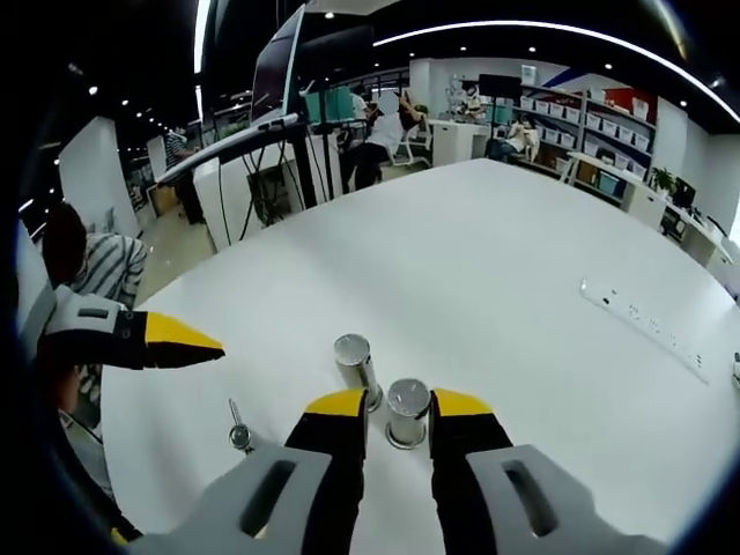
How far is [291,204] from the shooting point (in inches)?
79.89

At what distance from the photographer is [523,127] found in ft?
9.24

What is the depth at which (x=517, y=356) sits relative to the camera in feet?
0.59

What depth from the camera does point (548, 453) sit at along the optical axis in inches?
4.34

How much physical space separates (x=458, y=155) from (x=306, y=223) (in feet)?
10.00

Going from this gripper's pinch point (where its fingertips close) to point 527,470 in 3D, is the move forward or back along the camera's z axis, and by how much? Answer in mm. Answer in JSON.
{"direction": "back", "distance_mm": 82}

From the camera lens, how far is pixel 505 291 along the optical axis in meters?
0.24

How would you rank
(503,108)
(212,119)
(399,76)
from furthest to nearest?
(399,76) > (212,119) > (503,108)

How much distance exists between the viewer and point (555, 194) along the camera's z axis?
517 millimetres

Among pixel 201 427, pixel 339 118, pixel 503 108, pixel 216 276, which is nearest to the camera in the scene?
pixel 201 427

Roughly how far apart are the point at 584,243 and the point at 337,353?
436mm

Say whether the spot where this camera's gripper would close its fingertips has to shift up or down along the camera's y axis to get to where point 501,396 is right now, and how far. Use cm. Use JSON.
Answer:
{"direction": "down", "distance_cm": 2.3}

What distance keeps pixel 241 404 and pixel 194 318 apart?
144mm

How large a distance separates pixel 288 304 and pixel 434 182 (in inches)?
17.70

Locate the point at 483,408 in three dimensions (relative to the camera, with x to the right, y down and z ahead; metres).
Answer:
(0.039, 0.050, 0.082)

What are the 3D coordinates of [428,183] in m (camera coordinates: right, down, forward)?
(0.101, -0.230, 0.527)

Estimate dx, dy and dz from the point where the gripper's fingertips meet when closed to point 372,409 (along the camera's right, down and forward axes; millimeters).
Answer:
(-12, 27, 30)

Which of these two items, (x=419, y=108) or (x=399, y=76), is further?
(x=399, y=76)

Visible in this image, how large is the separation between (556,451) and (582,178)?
4589 mm

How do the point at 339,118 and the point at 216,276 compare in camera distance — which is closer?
the point at 216,276

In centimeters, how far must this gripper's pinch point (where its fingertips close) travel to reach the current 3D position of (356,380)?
2.2

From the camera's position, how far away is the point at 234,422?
0.461ft

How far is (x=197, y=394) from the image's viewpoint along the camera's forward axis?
0.505ft

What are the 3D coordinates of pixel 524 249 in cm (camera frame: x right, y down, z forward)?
(19.7, -4.8, 30.4)

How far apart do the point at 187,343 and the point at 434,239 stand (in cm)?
30.3

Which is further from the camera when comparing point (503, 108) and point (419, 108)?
point (419, 108)

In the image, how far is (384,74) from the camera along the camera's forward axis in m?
3.90
